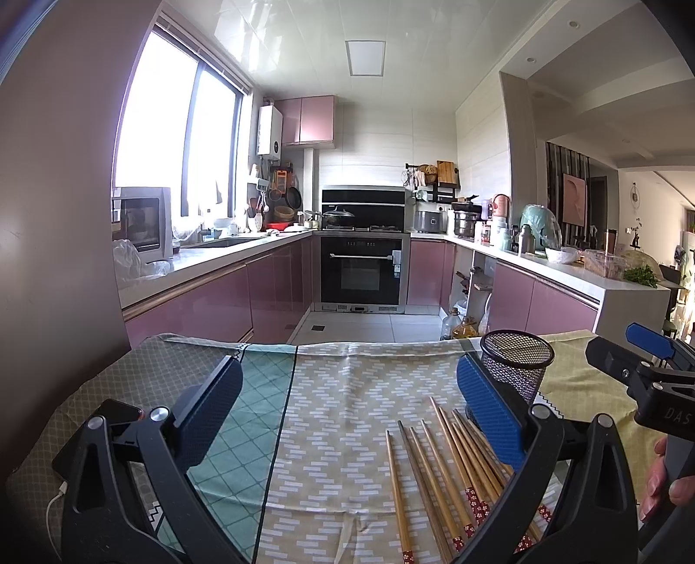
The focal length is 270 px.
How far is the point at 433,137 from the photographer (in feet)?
8.67

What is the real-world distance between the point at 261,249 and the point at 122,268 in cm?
86.1

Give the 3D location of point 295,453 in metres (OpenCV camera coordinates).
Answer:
(-0.053, 0.169, 0.219)

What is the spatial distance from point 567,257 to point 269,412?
4.040 feet

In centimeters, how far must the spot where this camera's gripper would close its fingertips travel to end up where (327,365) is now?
26.1

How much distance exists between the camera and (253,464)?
7.74 inches

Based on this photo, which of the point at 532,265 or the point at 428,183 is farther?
the point at 428,183

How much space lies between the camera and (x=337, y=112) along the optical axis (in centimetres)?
263.0

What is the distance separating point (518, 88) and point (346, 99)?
1.81 metres

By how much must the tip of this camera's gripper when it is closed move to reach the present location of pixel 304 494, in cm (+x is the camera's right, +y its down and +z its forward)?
(-3.7, 14.6, 4.0)

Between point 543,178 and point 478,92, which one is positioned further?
point 543,178

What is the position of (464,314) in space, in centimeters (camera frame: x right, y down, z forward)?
(86.2, 25.2, 185.8)

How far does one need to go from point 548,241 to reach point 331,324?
6.082ft

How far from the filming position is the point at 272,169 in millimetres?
2594

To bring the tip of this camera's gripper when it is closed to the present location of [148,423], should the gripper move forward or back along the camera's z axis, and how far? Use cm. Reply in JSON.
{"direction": "back", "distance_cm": 7.8}

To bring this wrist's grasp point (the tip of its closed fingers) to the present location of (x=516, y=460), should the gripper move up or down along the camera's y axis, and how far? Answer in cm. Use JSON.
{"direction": "down", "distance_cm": 1.9}

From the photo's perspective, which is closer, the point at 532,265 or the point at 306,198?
the point at 532,265

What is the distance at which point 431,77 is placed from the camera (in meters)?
1.82

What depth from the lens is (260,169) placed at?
91.09 inches

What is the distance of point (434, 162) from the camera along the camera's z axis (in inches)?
106.66

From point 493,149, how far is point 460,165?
864 millimetres

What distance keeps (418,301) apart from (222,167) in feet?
7.21

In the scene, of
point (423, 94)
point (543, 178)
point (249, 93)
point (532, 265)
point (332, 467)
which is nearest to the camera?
point (332, 467)

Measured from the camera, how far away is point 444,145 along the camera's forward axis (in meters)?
2.66

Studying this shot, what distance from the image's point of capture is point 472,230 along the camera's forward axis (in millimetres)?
2037

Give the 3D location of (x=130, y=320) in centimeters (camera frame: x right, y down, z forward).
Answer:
(-48.4, 8.8, 44.0)

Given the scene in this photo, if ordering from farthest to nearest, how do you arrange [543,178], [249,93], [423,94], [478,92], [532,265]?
[543,178], [423,94], [249,93], [478,92], [532,265]
